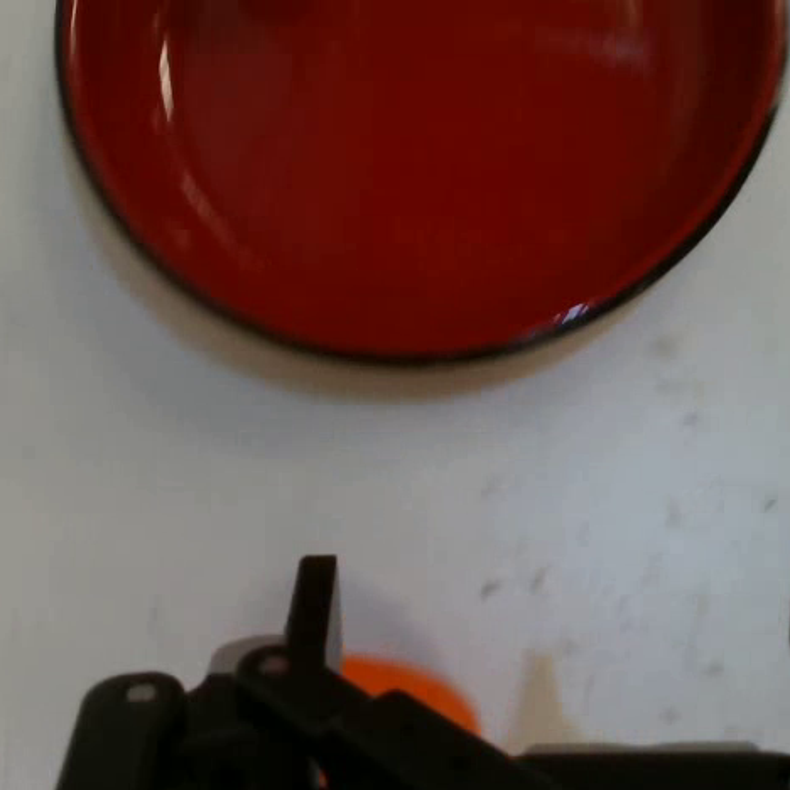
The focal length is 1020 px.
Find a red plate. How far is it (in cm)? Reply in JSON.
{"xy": [370, 178], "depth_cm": 36.6}
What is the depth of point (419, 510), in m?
0.342
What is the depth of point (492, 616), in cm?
33.4
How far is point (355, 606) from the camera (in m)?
0.337
